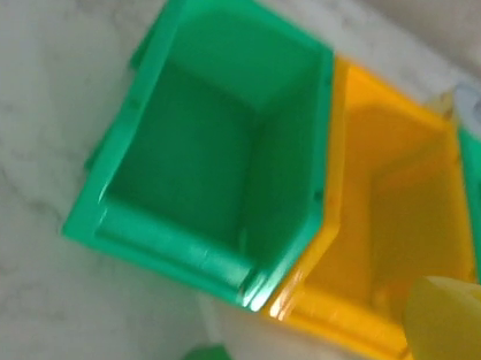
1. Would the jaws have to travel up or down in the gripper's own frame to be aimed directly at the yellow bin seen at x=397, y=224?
Down.
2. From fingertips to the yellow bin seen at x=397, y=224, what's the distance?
326mm.
